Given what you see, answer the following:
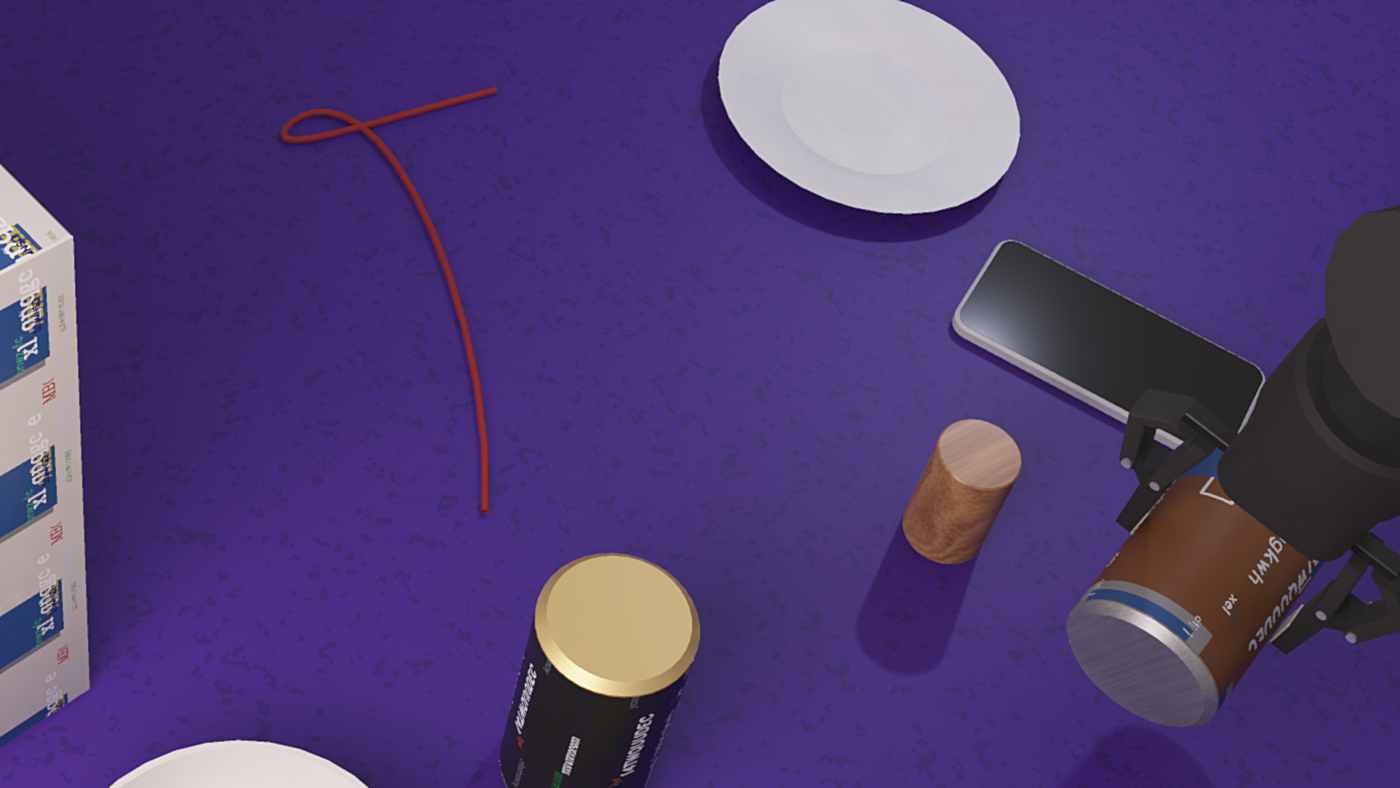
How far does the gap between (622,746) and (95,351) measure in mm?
343

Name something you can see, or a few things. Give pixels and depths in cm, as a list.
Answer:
- phone (1097,340): 118.2 cm
- can (1186,603): 93.8 cm

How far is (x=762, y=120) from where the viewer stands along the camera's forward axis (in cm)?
123.1

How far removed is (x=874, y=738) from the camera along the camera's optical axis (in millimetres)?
1017

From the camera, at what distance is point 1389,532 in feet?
3.777

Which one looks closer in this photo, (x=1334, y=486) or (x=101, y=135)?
(x=1334, y=486)

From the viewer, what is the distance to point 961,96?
127.7 centimetres

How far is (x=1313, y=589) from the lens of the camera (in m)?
1.119

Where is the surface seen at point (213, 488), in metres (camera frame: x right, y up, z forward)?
(-0.223, -0.043, 1.030)

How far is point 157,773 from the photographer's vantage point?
2.912 ft

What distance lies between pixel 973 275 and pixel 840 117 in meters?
0.123

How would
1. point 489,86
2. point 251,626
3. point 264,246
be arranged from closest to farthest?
point 251,626, point 264,246, point 489,86

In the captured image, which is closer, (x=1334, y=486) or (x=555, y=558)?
(x=1334, y=486)

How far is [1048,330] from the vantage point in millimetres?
1180

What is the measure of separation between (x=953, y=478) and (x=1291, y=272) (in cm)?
32.2

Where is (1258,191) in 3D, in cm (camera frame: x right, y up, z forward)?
(32.0, 11.6, 128.9)

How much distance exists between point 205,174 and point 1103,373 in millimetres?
473

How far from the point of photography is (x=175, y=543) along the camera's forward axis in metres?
1.009
